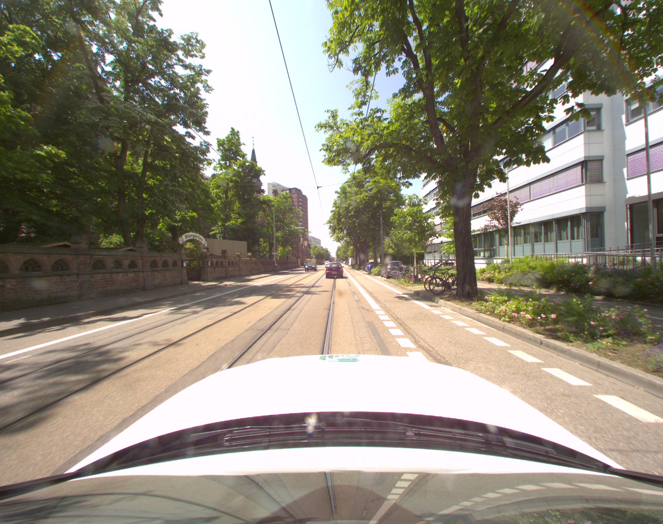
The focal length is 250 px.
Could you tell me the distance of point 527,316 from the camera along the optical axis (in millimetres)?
5370

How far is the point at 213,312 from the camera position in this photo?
830 centimetres

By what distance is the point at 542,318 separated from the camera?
5665mm

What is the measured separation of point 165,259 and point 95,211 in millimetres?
5100

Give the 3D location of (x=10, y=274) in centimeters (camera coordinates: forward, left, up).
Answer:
(872, 1145, -47)

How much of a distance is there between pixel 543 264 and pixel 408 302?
763 cm

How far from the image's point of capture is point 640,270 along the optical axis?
7391 millimetres

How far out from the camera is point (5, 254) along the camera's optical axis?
27.8ft

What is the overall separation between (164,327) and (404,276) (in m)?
14.2

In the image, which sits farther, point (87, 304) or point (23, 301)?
point (87, 304)

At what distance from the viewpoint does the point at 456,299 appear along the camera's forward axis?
338 inches

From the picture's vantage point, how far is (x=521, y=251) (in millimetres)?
20374

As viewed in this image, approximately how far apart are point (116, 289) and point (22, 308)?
385 centimetres

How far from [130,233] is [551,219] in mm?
29312

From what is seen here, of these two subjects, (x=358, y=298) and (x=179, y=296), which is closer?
(x=358, y=298)

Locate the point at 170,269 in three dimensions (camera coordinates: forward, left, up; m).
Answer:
(16.77, 11.19, -0.61)

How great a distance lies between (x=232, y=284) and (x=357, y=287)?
450 inches

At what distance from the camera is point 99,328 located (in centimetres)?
677

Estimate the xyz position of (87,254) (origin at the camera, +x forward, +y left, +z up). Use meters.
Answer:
(11.18, 11.23, 0.27)

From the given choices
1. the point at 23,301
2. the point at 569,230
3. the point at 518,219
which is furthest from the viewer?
the point at 518,219

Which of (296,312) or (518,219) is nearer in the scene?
(296,312)

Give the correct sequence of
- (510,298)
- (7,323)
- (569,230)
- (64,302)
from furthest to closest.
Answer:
(569,230)
(64,302)
(7,323)
(510,298)

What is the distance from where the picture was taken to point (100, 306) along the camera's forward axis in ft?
32.7
